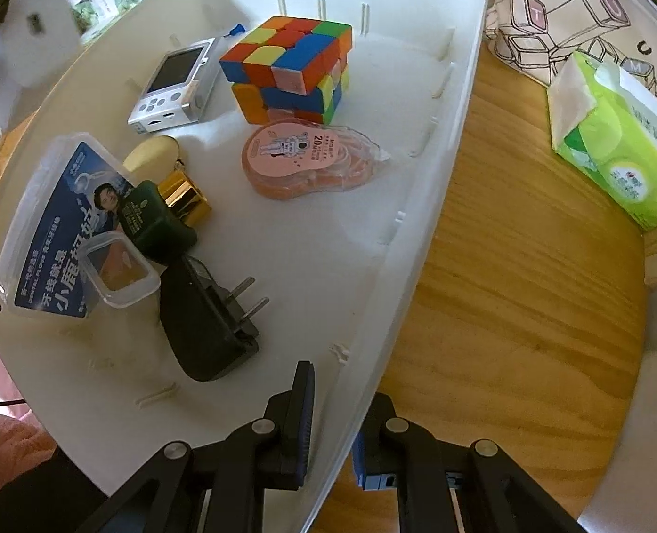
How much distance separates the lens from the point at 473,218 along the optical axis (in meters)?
0.214

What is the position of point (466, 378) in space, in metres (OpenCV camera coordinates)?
(0.106, 0.084, 0.192)

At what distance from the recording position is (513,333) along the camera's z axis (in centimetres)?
19.5

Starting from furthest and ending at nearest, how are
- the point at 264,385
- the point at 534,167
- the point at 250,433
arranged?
1. the point at 534,167
2. the point at 264,385
3. the point at 250,433

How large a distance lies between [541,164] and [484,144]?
68mm

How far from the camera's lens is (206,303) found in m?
0.145

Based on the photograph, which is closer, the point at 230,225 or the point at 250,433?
the point at 250,433

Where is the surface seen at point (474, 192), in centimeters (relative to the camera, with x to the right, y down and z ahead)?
(12.4, -6.5, 21.8)

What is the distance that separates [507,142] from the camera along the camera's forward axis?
226 mm

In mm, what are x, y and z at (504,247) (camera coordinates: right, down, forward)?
(146, -18, 208)

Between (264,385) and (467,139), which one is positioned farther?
(467,139)

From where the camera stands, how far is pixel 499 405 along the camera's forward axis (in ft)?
0.607

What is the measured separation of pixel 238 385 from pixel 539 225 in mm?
274

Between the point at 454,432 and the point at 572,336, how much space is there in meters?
0.142

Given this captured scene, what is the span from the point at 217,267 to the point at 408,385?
0.158m

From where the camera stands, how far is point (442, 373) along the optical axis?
194 millimetres

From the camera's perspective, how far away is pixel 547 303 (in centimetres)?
19.7

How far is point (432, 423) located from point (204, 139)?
0.944 feet

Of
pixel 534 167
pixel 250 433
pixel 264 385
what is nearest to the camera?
pixel 250 433

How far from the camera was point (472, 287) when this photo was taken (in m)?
0.204

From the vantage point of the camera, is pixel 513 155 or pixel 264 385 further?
pixel 513 155

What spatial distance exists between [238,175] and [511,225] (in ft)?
0.730

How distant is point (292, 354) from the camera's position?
0.162 meters
